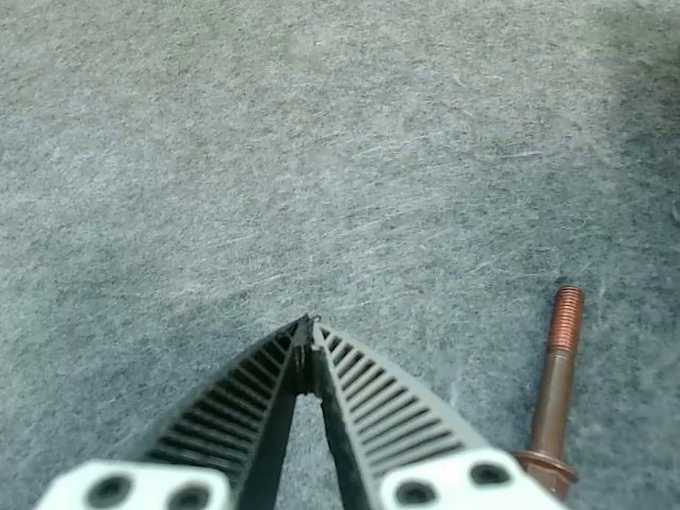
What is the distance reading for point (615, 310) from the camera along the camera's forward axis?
176 millimetres

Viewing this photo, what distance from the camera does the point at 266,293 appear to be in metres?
0.198

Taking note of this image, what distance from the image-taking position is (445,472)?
77 millimetres

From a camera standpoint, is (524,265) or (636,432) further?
(524,265)

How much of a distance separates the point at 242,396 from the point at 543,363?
0.115 meters

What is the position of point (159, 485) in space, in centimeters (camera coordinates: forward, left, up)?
(7.3, 2.7, -3.5)

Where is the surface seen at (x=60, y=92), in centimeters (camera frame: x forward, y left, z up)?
(28.0, 16.3, 9.4)

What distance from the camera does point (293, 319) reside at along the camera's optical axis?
19.1cm

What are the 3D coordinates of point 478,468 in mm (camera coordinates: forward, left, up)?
(78, -23, -35)

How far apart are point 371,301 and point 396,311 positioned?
1.1 centimetres

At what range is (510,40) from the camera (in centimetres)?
25.4

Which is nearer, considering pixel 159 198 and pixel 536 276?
pixel 536 276

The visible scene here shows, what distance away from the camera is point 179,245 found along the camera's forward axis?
215 mm

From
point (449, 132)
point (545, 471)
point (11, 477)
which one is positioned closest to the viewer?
point (545, 471)

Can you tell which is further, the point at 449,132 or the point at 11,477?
the point at 449,132

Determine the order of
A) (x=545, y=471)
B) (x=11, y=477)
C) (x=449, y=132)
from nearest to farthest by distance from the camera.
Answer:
(x=545, y=471) → (x=11, y=477) → (x=449, y=132)

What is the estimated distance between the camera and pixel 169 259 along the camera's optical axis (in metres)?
0.213

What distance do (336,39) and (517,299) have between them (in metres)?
0.179

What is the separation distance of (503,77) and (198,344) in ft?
0.633

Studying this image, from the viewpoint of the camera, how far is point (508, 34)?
0.256m

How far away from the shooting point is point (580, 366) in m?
0.168

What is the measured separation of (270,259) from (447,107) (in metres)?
0.115

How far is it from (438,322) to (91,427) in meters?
0.136
